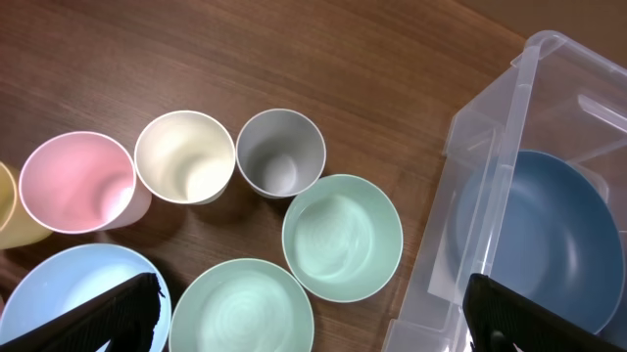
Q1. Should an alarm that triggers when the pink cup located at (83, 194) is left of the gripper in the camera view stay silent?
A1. no

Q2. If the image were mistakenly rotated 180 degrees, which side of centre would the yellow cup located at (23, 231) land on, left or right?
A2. right

